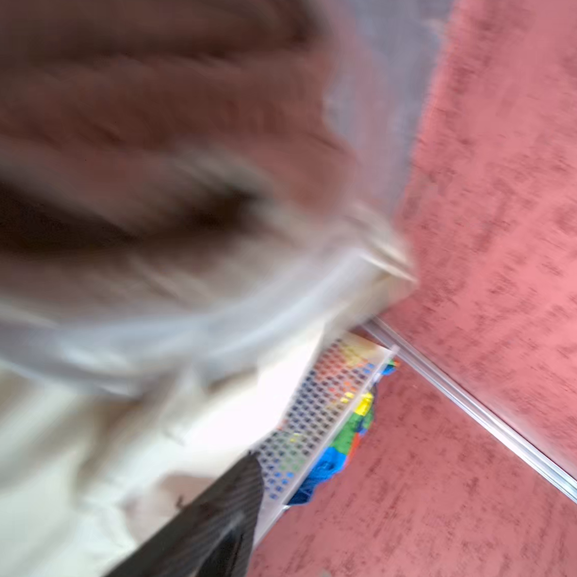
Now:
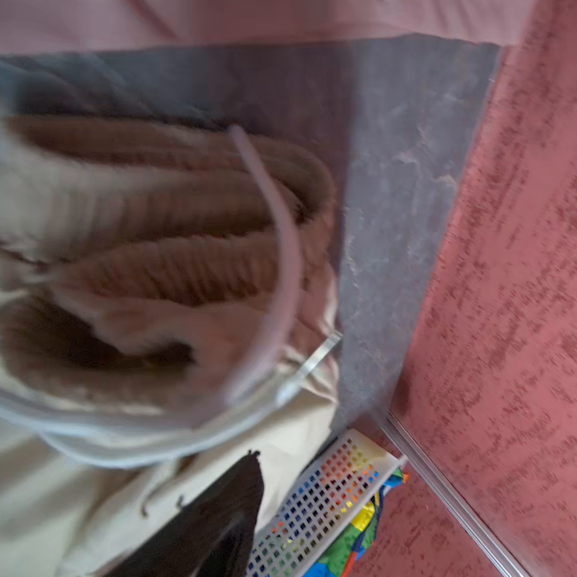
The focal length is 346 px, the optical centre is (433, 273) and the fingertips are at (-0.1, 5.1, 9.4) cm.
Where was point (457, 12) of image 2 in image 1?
out of view
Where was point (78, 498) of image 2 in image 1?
[76, 434]
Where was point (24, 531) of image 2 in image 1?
[18, 477]
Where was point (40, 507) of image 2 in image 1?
[30, 450]
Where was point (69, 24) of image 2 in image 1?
out of view
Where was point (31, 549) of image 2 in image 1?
[32, 494]
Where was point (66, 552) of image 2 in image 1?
[78, 490]
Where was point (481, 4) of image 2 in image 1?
out of view
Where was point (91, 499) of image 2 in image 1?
[93, 432]
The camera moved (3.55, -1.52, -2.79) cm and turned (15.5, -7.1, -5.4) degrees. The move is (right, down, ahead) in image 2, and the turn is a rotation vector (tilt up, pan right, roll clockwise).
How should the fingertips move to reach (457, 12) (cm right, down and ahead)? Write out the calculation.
Match in image 1: out of view, so can't triangulate
Estimated depth ≈ 17.1 cm
Right of the camera ≈ 1.2 cm
Down from the camera ≈ -12.1 cm
From the fingertips = (right, down, depth) - fingertips = (1.2, -12.1, 17.1) - (-0.1, 5.1, 9.4) = (1.3, -17.2, 7.7) cm
Is that point where the fingertips would close? no
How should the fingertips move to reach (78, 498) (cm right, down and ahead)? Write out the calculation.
Match in image 1: (76, 434)
Lens distortion: small, but non-square pixels can throw off triangulation
Estimated depth ≈ 16.5 cm
Right of the camera ≈ -17.1 cm
Down from the camera ≈ 10.1 cm
From the fingertips = (right, down, depth) - fingertips = (-17.1, 10.1, 16.5) - (-0.1, 5.1, 9.4) = (-17.0, 5.0, 7.1) cm
Is that point where the fingertips would close? no
